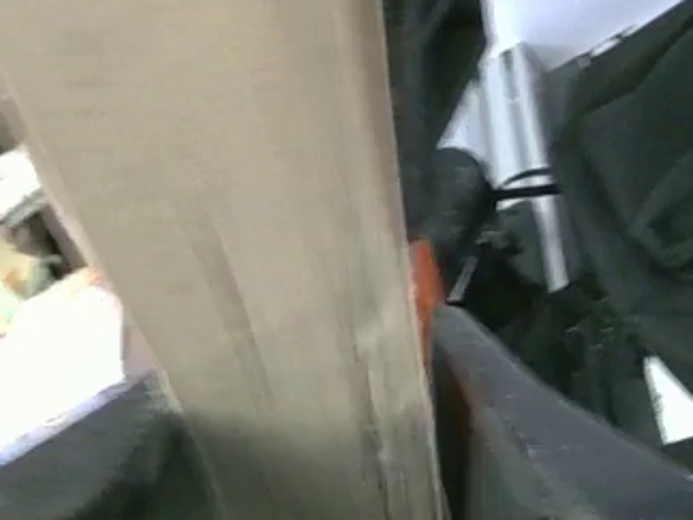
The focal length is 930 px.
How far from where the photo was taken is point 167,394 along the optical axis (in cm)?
9.8

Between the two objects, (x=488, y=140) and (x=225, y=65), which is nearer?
(x=225, y=65)

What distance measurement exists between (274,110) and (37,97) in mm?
19

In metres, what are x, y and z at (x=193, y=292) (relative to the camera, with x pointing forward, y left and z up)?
(0.086, 0.014, -0.003)

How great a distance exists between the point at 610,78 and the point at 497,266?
13.6cm

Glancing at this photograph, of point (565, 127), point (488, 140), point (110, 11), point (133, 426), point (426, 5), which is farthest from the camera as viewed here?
point (488, 140)

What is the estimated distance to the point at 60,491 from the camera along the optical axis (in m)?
0.07

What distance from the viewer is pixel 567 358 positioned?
0.57 m

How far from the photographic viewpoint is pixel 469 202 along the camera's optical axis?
53.2 centimetres

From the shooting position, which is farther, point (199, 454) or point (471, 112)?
point (471, 112)

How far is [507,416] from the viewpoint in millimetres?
95

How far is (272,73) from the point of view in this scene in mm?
74

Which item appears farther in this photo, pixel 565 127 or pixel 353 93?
pixel 565 127

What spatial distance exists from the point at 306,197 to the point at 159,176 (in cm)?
1.3

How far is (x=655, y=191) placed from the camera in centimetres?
45.8

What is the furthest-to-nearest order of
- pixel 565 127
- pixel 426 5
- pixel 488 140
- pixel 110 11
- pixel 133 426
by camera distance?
pixel 488 140, pixel 565 127, pixel 426 5, pixel 133 426, pixel 110 11

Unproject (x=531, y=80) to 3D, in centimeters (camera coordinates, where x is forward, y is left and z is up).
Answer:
(78.4, -15.8, 15.4)

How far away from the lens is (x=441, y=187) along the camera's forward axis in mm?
533

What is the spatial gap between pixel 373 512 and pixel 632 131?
438 mm

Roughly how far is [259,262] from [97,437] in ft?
0.08

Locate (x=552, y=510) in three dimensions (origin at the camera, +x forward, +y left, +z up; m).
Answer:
(0.071, -0.016, -0.019)

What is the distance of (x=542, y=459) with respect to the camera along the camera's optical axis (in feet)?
0.28
